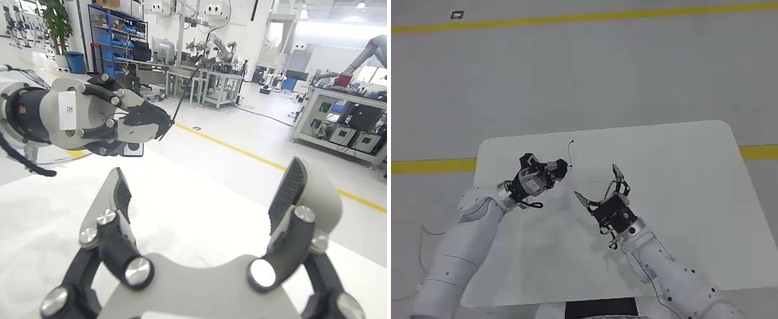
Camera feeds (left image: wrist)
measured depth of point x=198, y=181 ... 1.7 feet
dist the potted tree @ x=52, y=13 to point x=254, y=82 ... 20.0 feet
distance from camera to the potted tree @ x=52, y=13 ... 12.8 feet
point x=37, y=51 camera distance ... 15.3 feet
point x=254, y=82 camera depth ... 20.1 feet
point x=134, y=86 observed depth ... 11.8 feet
